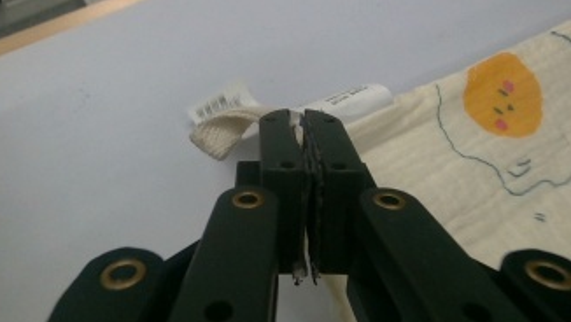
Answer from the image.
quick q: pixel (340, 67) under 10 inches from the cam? yes
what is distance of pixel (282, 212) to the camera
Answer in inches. Looks like 3.4 inches.
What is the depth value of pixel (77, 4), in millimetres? Close to 1169 millimetres.
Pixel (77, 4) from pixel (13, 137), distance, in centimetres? Looks like 124.7 centimetres.
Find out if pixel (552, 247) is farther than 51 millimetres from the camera yes
